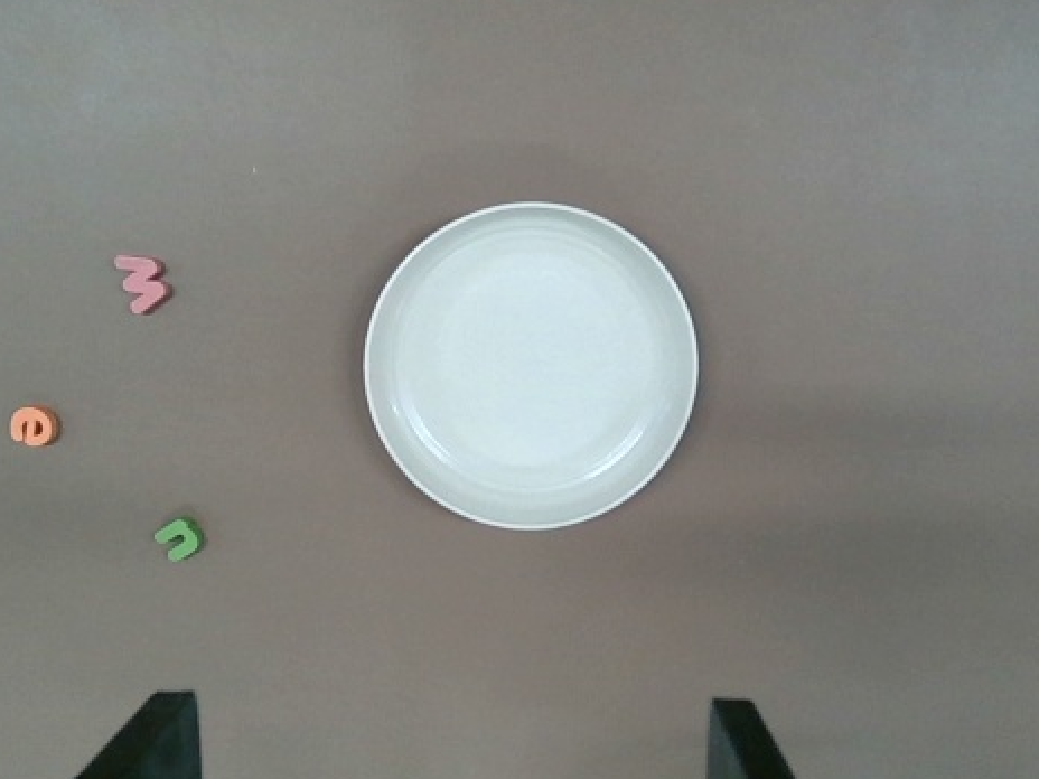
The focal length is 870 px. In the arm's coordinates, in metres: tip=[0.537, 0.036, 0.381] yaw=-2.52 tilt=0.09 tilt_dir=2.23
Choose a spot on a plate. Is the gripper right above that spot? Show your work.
Plate: pixel (529, 352)
Where the gripper would land: (492, 375)
Offset right in the picture ≈ 0.024 m
Offset up in the picture ≈ 0.014 m
Picture right, in the arm's axes = (cos(yaw), sin(yaw)) = (cos(-2.52), sin(-2.52)) = (-0.813, -0.582)
Picture up, in the arm's axes = (-sin(yaw), cos(yaw)) = (0.582, -0.813)
Move = offset right × picture right + offset up × picture up = 0.024 × (-0.813, -0.582) + 0.014 × (0.582, -0.813) = (-0.011, -0.025) m
Target = tip + move = (0.537, 0.036) + (-0.011, -0.025) = (0.526, 0.011) m
Distance to move = √((-0.011)² + (-0.025)²) = 0.027 m
Lined up (within 0.02 m)? 0.027 ≥ 0.02, so no
